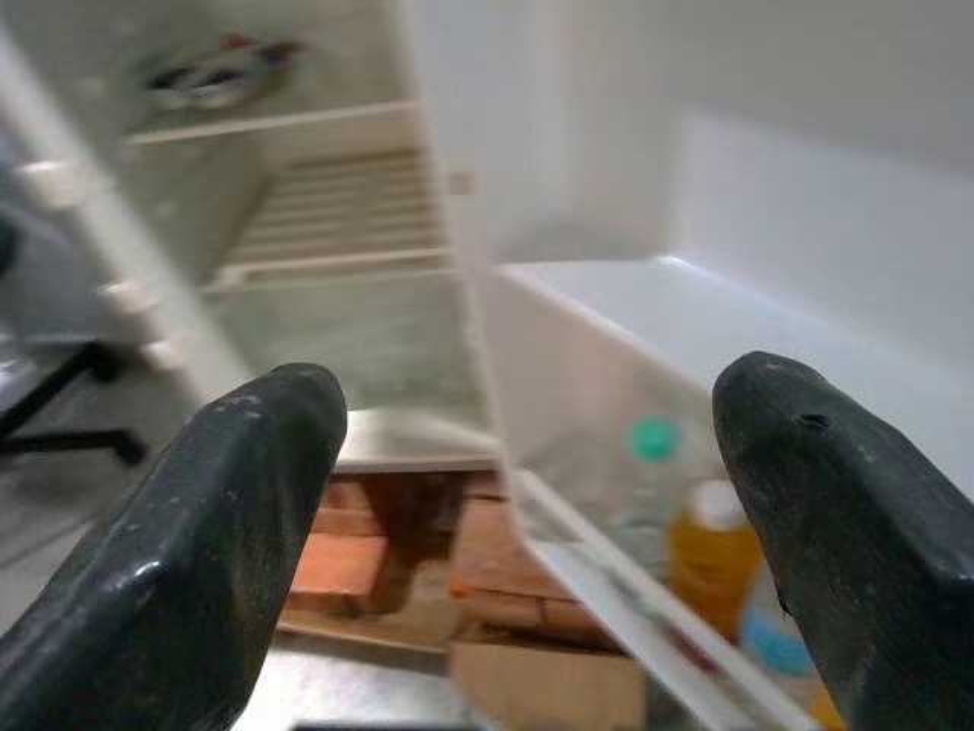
The width of the green cap is 3.4 cm.
The z-distance from the camera to the green cap is 41.9 cm.
